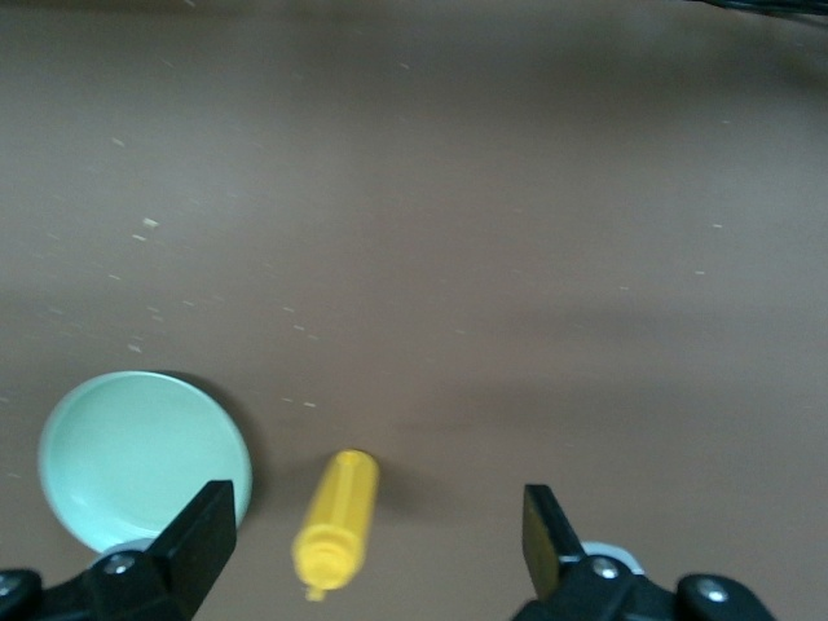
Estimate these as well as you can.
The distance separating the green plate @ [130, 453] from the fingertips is 437 millimeters.
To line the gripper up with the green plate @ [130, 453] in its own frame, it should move 272 millimeters left and 118 millimeters down.
